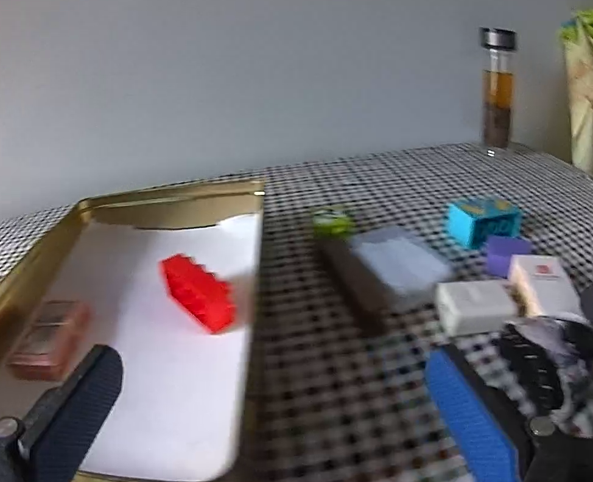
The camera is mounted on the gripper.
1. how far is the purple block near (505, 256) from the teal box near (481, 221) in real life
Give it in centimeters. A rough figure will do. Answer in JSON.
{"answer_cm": 5}
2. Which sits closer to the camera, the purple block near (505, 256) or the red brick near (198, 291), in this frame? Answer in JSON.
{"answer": "red brick"}
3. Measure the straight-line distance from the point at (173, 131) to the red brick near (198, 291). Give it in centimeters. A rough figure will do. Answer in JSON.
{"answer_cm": 35}
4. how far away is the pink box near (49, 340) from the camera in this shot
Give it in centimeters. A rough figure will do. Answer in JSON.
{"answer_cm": 20}
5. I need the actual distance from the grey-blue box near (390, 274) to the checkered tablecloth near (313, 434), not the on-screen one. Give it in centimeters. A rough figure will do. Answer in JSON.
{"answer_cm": 13}
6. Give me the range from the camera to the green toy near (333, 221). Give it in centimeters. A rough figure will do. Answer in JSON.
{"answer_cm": 31}
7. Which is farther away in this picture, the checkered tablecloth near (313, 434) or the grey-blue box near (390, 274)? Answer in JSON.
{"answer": "grey-blue box"}
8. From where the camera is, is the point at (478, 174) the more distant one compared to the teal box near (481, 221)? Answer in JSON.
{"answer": true}
